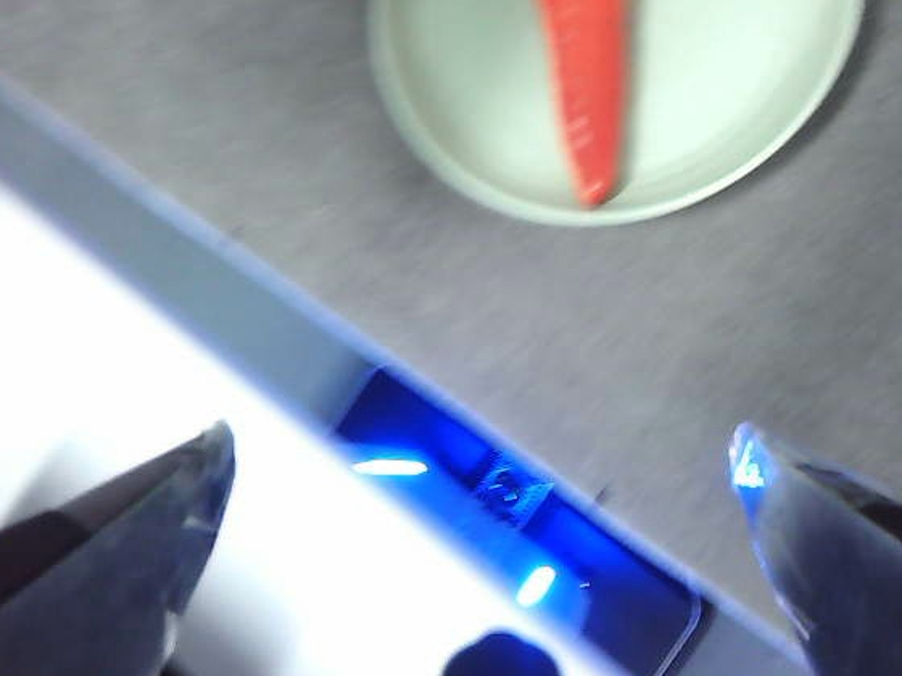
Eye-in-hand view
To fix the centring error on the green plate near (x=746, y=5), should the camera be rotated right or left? Right
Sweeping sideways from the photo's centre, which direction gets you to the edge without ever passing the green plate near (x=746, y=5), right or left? Left
